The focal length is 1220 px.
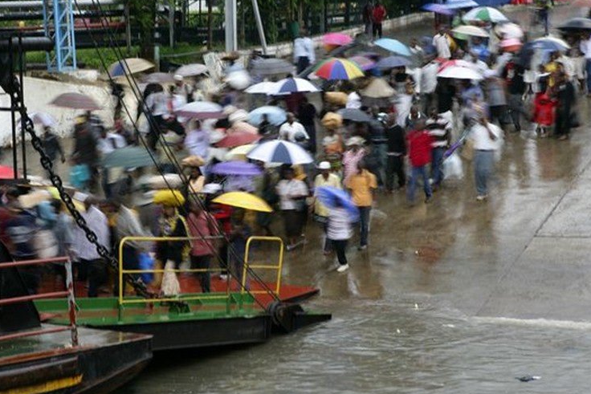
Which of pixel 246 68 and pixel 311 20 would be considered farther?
pixel 311 20

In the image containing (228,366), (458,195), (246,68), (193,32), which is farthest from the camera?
(193,32)

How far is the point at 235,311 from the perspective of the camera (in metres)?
14.6

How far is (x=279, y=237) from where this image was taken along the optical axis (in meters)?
18.2

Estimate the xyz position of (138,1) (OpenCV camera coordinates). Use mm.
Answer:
(-4157, -5189, 32279)

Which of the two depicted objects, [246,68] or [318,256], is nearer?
[318,256]

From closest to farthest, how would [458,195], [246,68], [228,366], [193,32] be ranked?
[228,366], [458,195], [246,68], [193,32]

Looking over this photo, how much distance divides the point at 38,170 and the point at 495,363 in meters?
12.1

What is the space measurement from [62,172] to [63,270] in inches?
307

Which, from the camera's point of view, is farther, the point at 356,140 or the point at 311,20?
the point at 311,20

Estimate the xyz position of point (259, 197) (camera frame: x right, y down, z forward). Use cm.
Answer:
(-54, 0, 1843)

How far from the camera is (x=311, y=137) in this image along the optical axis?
23031 mm

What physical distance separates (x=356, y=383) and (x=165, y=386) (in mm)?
2172

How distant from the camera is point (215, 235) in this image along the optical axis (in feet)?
51.6

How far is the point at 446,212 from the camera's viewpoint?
19.9m

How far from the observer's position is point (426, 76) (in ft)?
82.8

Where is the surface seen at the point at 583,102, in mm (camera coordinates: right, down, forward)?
(6505, -2142, 27712)

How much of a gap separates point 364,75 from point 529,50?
11.3ft

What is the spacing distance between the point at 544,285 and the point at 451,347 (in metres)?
2.81

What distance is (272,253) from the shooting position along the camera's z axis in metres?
18.7

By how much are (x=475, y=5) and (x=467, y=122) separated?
13001 mm

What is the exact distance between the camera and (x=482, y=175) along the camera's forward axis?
20078 mm

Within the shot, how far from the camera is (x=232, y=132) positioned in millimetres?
20261
